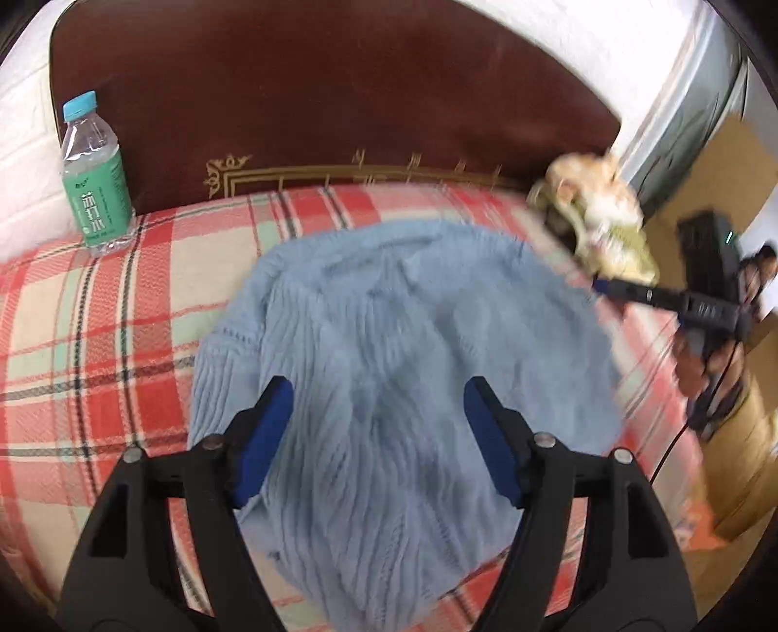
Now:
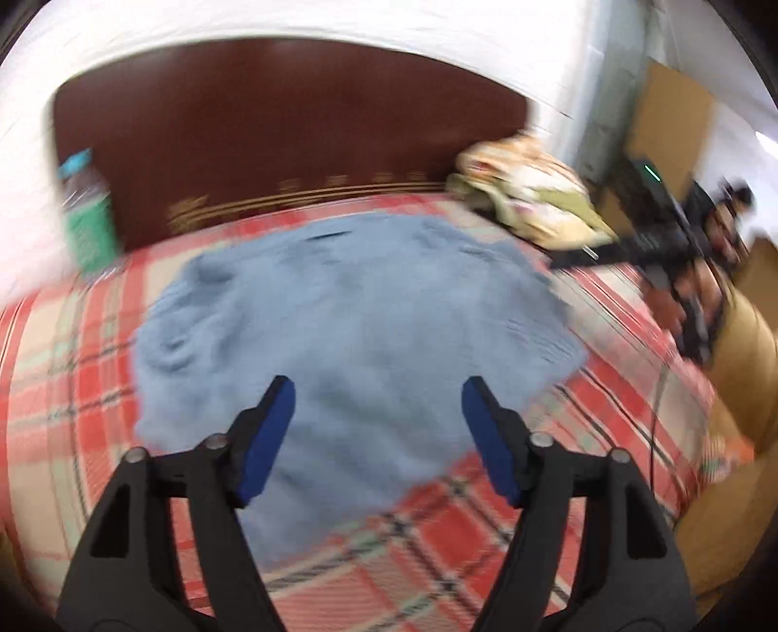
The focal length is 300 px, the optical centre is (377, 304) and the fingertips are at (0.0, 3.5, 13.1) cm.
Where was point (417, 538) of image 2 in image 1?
[462, 594]
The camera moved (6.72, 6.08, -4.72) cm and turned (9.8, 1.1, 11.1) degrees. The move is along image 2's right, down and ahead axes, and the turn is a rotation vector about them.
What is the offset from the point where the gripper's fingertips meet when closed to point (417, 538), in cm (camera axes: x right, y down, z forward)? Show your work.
Same point in image 1: (462, 594)
Lens distortion: too large to triangulate
Estimated depth ≈ 12.8 cm
Right of the camera ≈ 2.3 cm
Down from the camera ≈ 13.1 cm
Offset = (right, down, depth) - fingertips = (2.3, 13.1, 12.8) - (0.0, 3.5, 13.1) = (2.3, 9.6, -0.3) cm
Between the fingers? no
